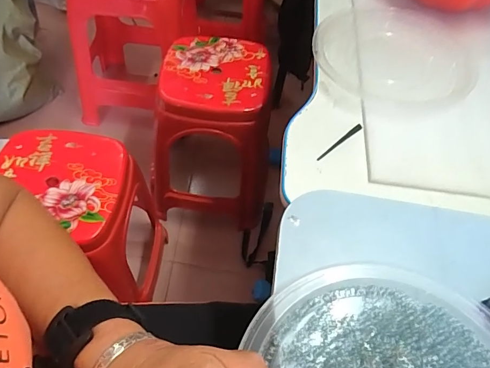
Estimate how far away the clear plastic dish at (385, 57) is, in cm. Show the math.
Edge pixels: (313, 42), (476, 70)
Real size ~ 25.3 cm
Apparent size = sqrt((476 - 313)**2 + (70 - 42)**2) = 165 px
Focal length ~ 390 px
Depth = focal length * real size / apparent size = 390 * 25.3 / 165 = 59.8 cm
